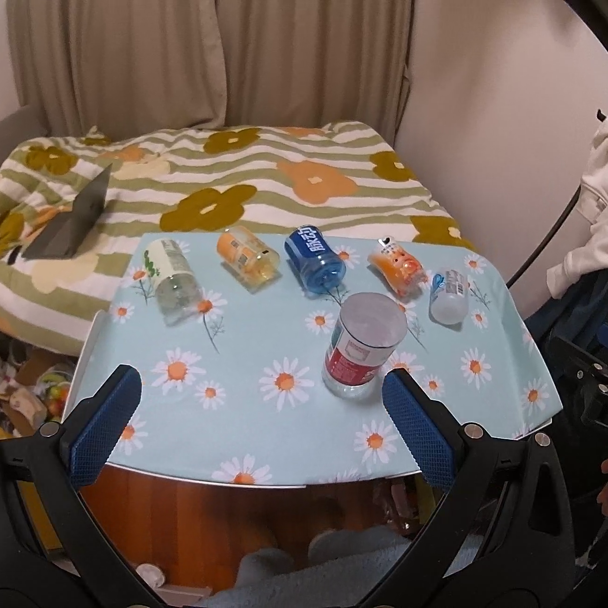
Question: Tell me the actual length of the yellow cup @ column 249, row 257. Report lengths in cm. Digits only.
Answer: 10.2

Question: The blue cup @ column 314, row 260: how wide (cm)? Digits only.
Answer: 6.4

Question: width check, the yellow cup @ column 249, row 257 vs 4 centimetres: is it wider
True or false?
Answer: True

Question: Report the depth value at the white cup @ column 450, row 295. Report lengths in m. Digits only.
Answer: 0.349

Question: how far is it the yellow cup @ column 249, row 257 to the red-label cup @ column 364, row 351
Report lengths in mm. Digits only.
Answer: 210

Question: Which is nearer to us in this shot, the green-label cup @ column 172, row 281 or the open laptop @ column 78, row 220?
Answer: green-label cup

